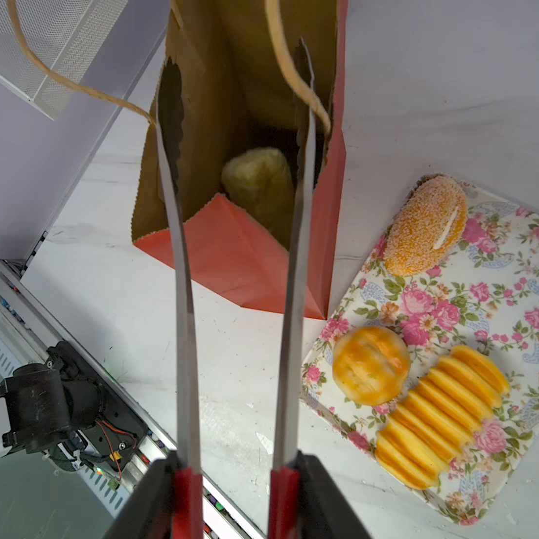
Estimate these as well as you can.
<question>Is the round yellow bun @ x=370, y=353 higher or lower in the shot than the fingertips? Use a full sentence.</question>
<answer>In the shot, the round yellow bun @ x=370, y=353 appears higher than the fingertips.</answer>
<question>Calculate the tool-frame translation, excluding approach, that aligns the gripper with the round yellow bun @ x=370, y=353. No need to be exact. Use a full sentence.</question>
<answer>In the gripper frame, pointing the fingers straight at the round yellow bun @ x=370, y=353 calls for a shift of 0.14 m right and 0.12 m down.</answer>
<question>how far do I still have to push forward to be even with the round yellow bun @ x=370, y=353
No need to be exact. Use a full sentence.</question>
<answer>Measured along the approach axis, the fingertips are short of the round yellow bun @ x=370, y=353 by 0.22 m.</answer>
